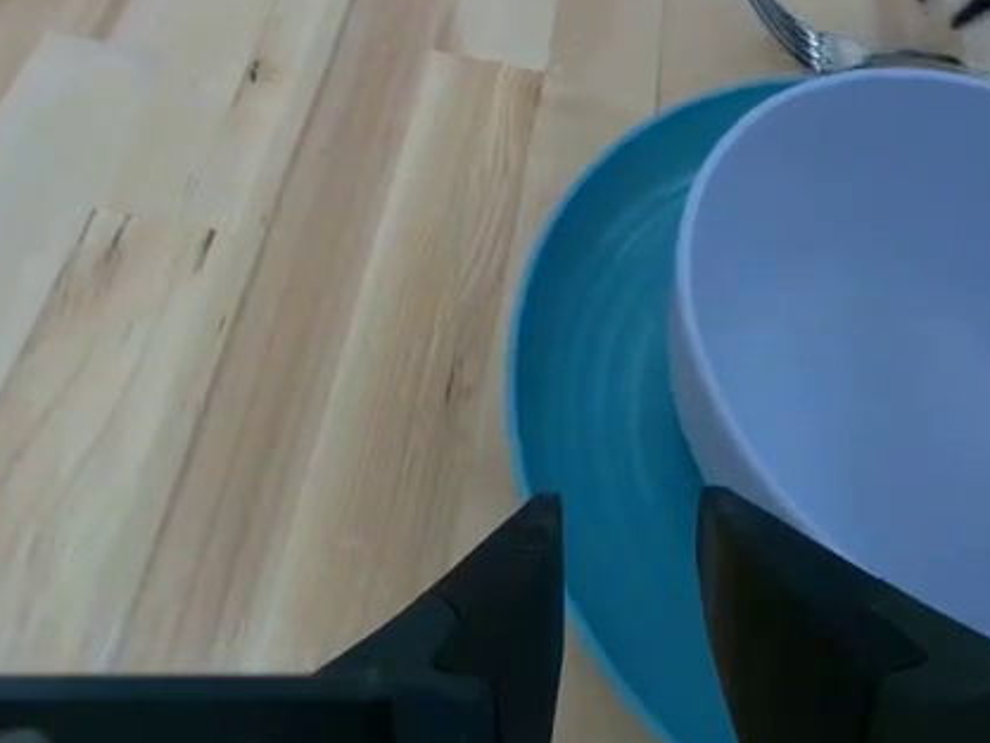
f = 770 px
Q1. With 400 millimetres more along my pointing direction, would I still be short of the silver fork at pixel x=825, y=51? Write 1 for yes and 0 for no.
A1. 0

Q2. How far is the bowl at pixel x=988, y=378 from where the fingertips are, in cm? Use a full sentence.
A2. Right now, the bowl at pixel x=988, y=378 is 17.3 centimetres from the gripper tips.

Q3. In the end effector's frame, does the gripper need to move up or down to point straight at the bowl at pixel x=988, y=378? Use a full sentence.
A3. To aim directly at the bowl at pixel x=988, y=378, the end effector must shift, in its own frame, down.

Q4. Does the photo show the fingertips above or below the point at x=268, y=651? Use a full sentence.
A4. The fingertips appear above the point at x=268, y=651 in the photo.

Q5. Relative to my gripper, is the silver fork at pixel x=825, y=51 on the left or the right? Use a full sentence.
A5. To bring the tool in line with the silver fork at pixel x=825, y=51, nudge it right.

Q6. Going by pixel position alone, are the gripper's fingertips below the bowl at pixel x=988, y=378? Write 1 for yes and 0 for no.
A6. 1.

